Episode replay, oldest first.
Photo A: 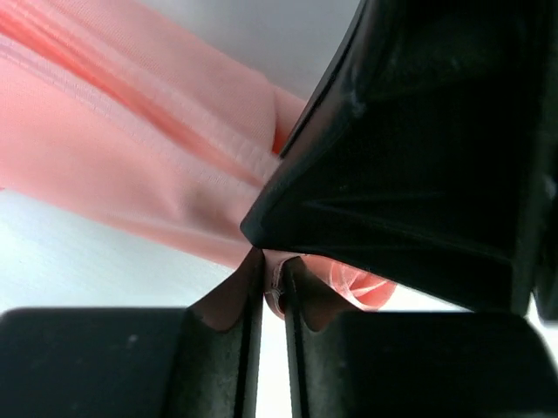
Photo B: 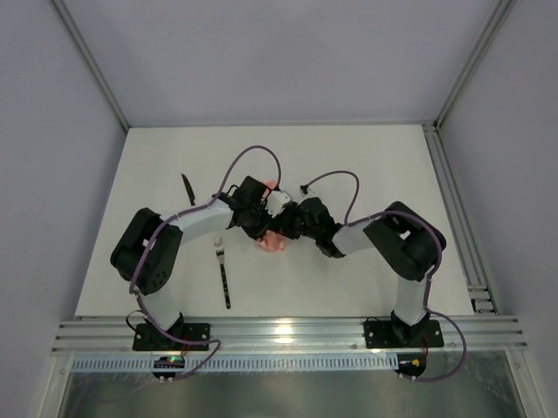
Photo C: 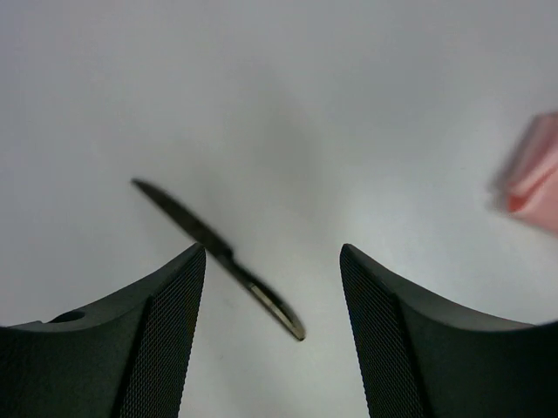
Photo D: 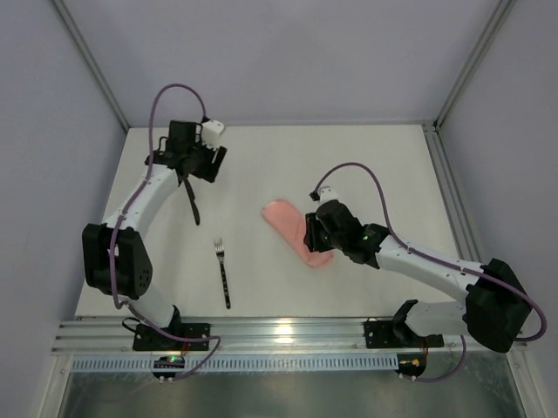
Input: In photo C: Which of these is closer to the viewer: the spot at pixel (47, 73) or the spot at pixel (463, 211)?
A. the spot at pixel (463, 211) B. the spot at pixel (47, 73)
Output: A
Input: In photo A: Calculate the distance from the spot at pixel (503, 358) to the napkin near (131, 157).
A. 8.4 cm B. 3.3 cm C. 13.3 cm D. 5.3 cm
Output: C
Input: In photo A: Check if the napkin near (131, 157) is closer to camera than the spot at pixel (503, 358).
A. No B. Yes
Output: A
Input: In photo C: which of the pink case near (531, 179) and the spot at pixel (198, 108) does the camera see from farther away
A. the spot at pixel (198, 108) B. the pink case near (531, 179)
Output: A
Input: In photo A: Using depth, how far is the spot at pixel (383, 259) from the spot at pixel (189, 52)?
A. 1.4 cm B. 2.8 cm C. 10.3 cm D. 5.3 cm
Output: C
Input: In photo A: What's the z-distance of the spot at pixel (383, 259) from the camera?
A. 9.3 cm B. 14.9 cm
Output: A
